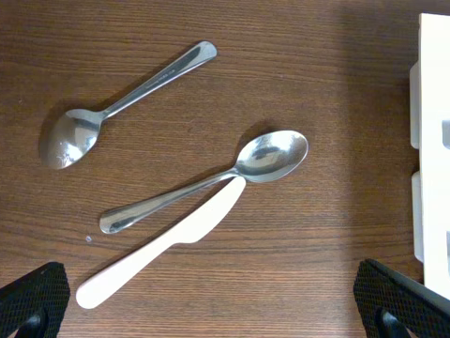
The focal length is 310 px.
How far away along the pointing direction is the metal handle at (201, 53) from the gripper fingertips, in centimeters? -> roughly 23.6 cm
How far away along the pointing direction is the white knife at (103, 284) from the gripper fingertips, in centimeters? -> roughly 11.8 cm
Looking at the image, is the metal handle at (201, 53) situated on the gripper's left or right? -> left
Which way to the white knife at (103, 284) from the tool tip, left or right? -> left
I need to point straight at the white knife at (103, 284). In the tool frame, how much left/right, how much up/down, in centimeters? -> 9.3 cm to the left and 13.0 cm down
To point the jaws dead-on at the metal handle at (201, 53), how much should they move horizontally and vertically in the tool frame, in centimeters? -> 1.1 cm to the left and 4.5 cm up
